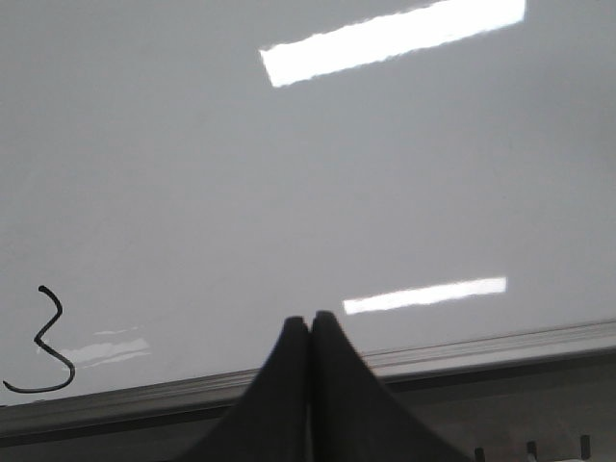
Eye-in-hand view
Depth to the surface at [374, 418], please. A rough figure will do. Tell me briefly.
The surface at [374, 418] sits 7 cm from the camera.
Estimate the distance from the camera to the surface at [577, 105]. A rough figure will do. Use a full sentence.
By my estimate, the surface at [577, 105] is 34 cm from the camera.
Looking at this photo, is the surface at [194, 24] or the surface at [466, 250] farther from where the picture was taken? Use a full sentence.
Of the surface at [194, 24] and the surface at [466, 250], the camera is farther from the surface at [194, 24].
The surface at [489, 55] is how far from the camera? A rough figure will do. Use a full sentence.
The surface at [489, 55] appears at a camera distance of 36 cm.
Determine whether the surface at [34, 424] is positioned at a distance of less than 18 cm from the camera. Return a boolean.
false
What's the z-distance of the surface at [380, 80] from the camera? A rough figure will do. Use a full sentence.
The estimated depth of the surface at [380, 80] from the camera is 37 cm.
